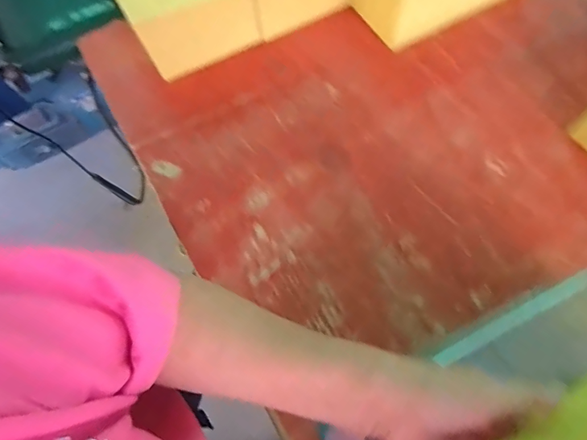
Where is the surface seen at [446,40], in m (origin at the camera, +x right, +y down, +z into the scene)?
(0.233, -0.274, 0.632)

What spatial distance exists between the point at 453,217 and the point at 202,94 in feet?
1.248

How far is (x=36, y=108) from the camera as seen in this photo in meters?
1.094

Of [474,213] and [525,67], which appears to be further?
[525,67]

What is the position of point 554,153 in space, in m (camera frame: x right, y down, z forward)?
(0.351, -0.090, 0.568)

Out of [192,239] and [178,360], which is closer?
[178,360]

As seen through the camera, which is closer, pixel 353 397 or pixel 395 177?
pixel 353 397

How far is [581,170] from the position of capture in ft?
1.825

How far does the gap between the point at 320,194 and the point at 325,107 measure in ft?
0.421

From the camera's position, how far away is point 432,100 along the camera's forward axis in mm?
596

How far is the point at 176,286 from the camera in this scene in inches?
12.56

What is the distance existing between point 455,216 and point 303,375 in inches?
12.78

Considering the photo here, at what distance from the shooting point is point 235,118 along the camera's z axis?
0.587m

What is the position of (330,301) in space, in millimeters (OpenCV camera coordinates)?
(42, 92, 499)

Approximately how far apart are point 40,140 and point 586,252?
1274 mm

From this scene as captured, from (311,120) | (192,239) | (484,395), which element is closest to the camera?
(484,395)

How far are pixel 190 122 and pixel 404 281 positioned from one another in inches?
13.74

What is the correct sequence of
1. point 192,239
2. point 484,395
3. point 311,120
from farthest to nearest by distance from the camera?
point 311,120 > point 192,239 > point 484,395

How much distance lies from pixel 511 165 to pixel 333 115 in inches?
9.65

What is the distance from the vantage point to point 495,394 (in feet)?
0.983

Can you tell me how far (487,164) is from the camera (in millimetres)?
567

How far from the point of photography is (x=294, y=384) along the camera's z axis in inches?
12.53

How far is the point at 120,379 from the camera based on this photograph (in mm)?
283
